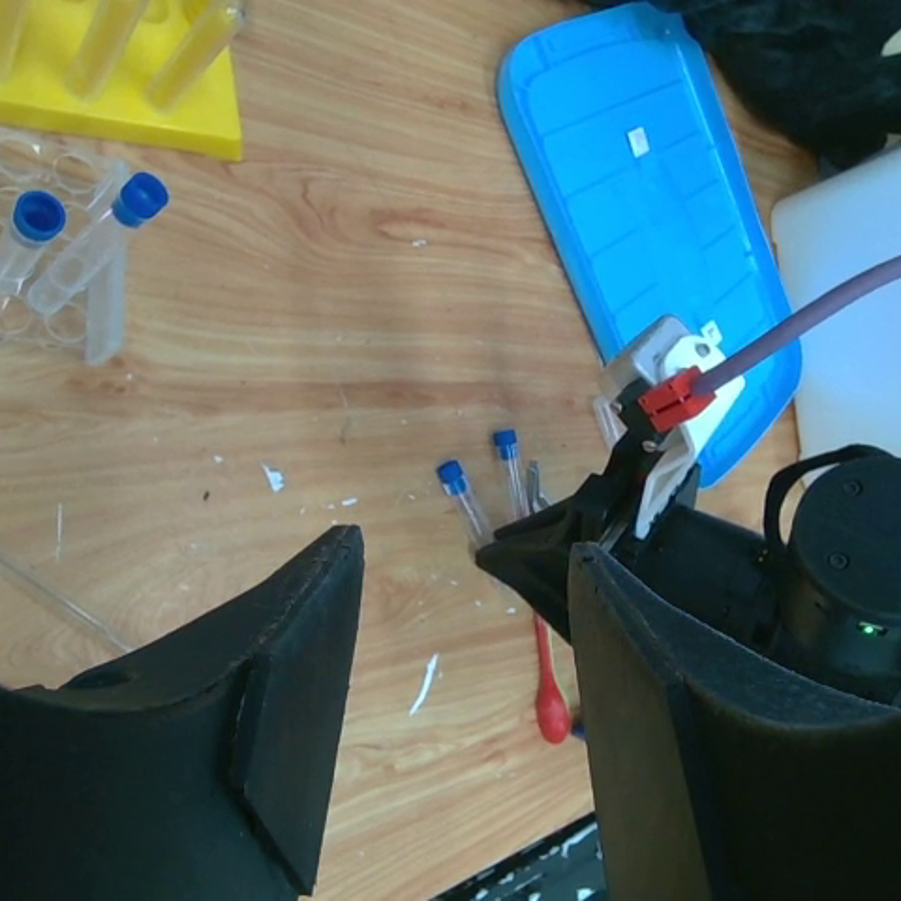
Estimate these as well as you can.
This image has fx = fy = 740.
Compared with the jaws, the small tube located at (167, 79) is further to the left in the image.
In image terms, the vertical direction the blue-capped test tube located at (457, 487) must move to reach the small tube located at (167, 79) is up.
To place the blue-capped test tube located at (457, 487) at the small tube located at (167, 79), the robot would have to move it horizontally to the left in the image.
